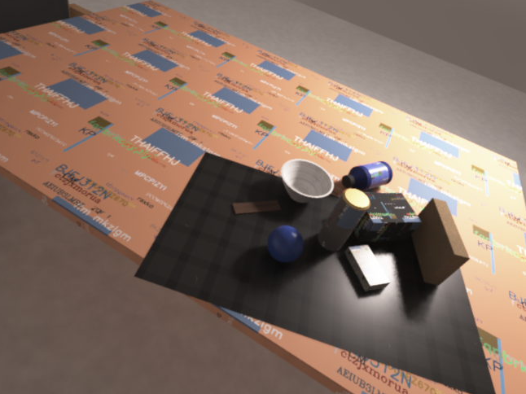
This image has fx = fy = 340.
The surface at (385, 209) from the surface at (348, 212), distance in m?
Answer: Approximately 0.154 m.
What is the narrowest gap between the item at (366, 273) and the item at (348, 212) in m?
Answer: Approximately 0.011 m.
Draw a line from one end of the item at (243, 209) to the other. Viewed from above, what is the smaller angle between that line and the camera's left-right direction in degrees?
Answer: Approximately 19°.
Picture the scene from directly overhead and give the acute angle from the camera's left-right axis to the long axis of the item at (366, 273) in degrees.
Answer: Approximately 72°.
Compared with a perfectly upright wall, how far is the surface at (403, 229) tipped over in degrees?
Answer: Approximately 0°.
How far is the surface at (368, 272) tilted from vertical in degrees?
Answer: Approximately 89°.
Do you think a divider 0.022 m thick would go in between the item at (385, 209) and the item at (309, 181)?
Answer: Yes.
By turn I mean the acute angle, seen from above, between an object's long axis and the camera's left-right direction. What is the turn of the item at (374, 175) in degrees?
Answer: Approximately 29°.
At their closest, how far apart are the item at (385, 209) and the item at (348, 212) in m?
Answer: Approximately 0.043 m.
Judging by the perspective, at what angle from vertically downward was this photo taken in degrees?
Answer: Approximately 46°.
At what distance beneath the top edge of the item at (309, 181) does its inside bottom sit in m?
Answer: Approximately 0.051 m.
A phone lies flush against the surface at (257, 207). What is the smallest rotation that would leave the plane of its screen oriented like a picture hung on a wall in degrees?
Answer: Approximately 89°.
